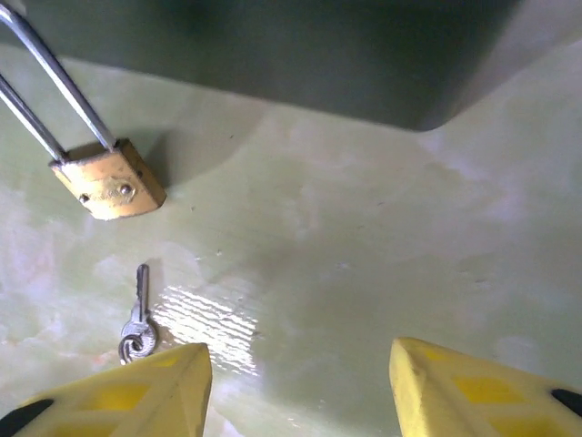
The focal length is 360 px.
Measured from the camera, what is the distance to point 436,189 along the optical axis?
0.363 ft

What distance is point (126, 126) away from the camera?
5.48 inches

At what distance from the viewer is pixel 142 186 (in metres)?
0.119

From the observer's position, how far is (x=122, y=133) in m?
0.140

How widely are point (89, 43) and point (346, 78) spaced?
0.108 metres

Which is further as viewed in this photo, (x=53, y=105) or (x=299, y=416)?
(x=53, y=105)

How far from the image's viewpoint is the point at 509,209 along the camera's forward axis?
0.346 feet

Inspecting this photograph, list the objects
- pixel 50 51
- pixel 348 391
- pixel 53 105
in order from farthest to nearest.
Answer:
pixel 53 105 > pixel 348 391 > pixel 50 51

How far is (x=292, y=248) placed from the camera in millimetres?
122

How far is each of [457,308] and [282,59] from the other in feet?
0.330

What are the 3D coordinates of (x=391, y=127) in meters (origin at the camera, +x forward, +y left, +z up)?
(0.114, -0.032, 0.029)

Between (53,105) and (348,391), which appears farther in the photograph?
(53,105)

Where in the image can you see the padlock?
[109, 182]

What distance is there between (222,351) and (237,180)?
6.2 cm

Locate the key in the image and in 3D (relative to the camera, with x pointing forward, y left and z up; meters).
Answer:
(138,314), at (0.135, 0.060, -0.037)

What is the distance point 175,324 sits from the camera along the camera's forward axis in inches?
5.18

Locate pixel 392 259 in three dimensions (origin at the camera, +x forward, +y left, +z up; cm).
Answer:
(11.3, -3.2, -1.3)

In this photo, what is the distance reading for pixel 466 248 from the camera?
0.108m
